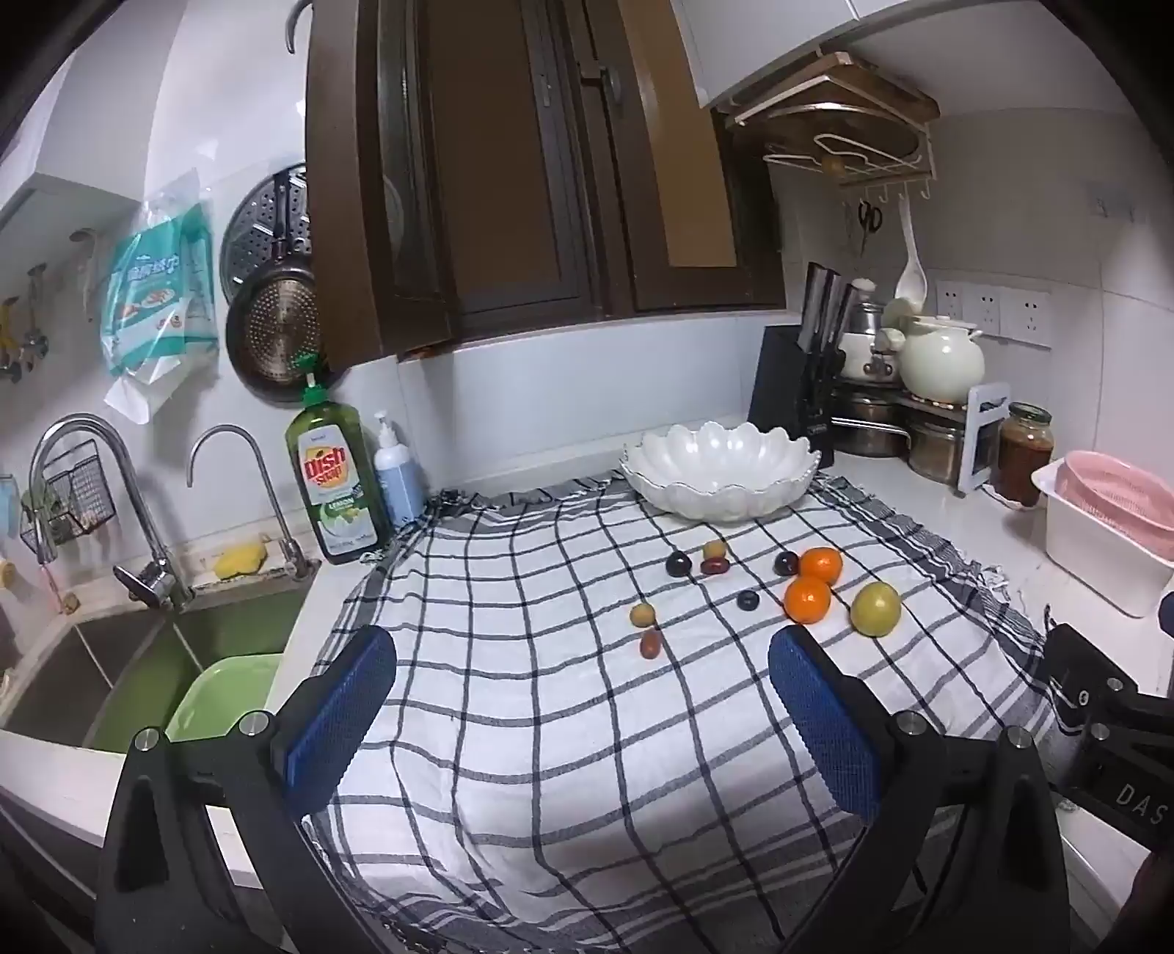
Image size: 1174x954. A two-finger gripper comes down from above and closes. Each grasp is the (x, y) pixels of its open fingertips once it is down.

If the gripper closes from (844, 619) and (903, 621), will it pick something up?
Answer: Yes

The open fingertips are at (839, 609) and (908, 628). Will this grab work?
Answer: Yes

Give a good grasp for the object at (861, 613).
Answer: [[837, 613], [908, 621]]

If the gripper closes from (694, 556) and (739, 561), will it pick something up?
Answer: Yes

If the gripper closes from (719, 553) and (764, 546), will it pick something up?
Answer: No

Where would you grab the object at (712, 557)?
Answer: [[690, 558], [741, 562]]

